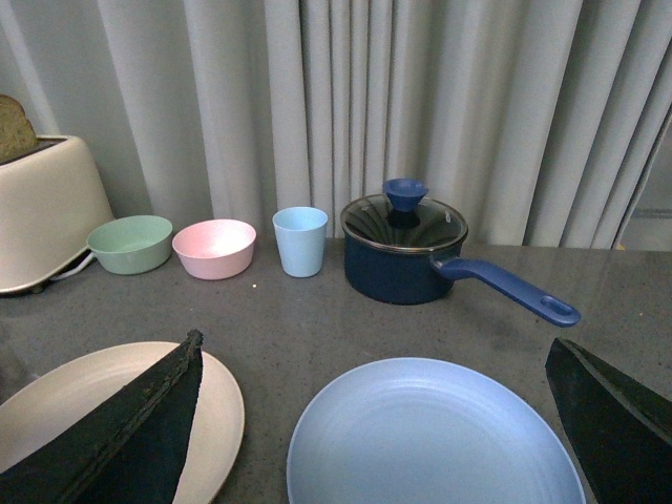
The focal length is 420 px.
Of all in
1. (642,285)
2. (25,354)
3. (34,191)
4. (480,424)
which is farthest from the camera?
(642,285)

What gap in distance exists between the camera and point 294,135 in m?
0.625

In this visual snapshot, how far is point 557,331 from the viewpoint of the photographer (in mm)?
514

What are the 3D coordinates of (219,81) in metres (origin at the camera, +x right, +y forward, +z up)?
(-0.164, 0.586, 0.248)

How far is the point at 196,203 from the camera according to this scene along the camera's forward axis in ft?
2.447

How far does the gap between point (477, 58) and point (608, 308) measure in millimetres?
384

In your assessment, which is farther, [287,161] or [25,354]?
[287,161]

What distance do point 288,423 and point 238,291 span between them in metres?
0.244

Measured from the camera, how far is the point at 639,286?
1.994 ft

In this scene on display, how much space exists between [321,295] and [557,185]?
413mm

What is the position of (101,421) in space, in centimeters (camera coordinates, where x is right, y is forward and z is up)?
(-4.0, 7.0, -2.8)

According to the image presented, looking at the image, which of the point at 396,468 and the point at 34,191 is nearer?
the point at 396,468

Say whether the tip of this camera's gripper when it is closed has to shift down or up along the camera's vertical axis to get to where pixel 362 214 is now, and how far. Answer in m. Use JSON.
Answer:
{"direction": "up", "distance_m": 0.083}

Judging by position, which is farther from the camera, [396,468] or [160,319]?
[160,319]

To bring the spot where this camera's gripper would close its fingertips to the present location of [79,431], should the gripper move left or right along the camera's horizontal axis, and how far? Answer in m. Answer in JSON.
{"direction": "left", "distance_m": 0.050}

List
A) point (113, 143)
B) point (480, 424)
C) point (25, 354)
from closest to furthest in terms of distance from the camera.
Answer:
point (480, 424) → point (25, 354) → point (113, 143)

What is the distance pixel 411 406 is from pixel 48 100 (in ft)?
2.179

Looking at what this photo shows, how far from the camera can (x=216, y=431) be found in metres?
0.368

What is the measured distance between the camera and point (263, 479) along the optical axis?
1.118 feet

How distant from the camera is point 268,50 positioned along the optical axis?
1.874 ft

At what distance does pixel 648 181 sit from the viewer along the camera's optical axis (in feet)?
2.140

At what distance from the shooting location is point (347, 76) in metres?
0.585

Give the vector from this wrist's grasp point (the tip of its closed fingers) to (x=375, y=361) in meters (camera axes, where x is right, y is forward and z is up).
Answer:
(0.032, 0.322, -0.083)

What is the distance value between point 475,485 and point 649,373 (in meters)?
0.265

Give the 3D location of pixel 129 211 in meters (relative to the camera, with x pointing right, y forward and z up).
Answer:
(-0.374, 0.752, 0.082)

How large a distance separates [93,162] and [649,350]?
817mm

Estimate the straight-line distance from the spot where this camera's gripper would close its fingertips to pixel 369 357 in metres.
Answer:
0.384
